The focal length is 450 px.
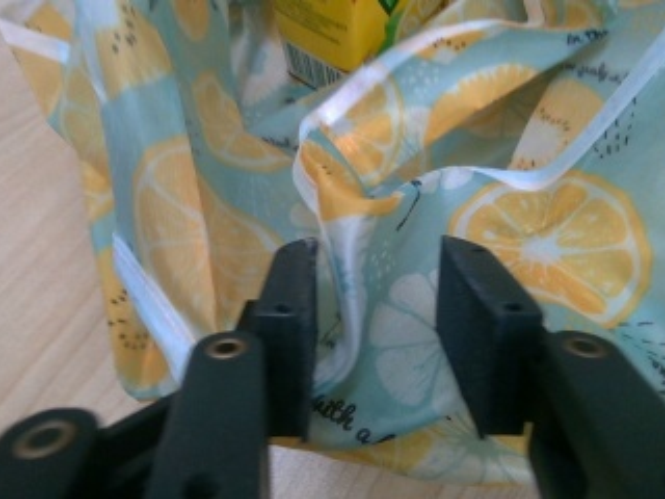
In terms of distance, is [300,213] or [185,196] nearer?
[185,196]

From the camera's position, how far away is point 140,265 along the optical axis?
0.340 feet

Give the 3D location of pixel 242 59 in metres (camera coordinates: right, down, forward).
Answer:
(-0.040, -0.084, 0.199)

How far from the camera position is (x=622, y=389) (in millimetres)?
60

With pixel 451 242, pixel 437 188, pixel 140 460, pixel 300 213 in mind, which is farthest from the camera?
pixel 300 213

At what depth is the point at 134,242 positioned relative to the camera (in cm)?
10.4

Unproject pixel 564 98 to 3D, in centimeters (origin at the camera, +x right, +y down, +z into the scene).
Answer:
(7.9, -5.1, 15.3)

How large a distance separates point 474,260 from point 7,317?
17.4 centimetres

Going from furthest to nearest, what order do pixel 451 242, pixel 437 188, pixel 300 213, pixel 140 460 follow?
pixel 300 213 > pixel 437 188 > pixel 451 242 > pixel 140 460

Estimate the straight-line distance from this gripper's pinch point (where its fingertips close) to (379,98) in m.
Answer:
0.071

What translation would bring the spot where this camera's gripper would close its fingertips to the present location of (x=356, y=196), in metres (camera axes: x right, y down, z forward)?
(-0.003, -0.022, 0.014)

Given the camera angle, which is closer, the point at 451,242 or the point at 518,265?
the point at 451,242

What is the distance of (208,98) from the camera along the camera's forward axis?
0.493 ft

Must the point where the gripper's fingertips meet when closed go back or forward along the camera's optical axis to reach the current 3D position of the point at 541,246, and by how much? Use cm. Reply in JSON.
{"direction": "forward", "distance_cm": 2.4}

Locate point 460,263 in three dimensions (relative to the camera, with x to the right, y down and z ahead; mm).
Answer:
(26, 3, 91)

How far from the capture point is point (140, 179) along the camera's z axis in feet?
0.339

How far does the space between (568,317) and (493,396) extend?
0.204ft

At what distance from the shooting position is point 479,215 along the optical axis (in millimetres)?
139

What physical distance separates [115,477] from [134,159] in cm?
6.8

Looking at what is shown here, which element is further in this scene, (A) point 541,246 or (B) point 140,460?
(A) point 541,246

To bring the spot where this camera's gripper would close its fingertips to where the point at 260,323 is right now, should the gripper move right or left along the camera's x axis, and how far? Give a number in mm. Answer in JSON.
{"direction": "left", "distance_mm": 22}

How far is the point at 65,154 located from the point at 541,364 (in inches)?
8.11

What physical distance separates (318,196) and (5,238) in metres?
0.144

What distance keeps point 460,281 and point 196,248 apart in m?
0.061

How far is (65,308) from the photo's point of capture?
0.558 ft

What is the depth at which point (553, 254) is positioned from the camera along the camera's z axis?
13.5cm

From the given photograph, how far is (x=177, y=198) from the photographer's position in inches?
4.24
